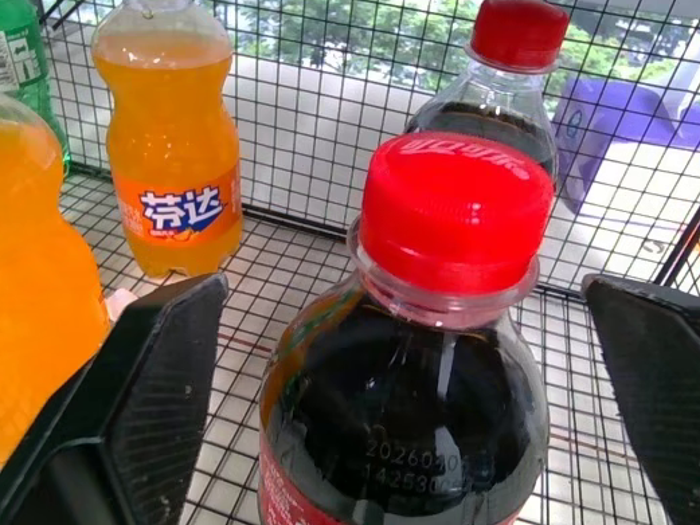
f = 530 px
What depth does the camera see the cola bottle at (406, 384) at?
Approximately 9.2 centimeters.
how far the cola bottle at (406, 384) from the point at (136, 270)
Approximately 24.1 centimeters.
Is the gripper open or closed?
It is open.
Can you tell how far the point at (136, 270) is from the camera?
Approximately 29.4 centimeters.
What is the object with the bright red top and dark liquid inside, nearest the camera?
It is a plastic bottle of cola.
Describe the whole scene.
Several plastic bottles of soft drink, holding dark and orange liquids, stand in a black wire mesh basket or cage, with a green bottle at the left edge. Two dark gripper fingers reach in from the sides around the closest bottle. Behind the mesh are a white surface, a purple object and some greenery.
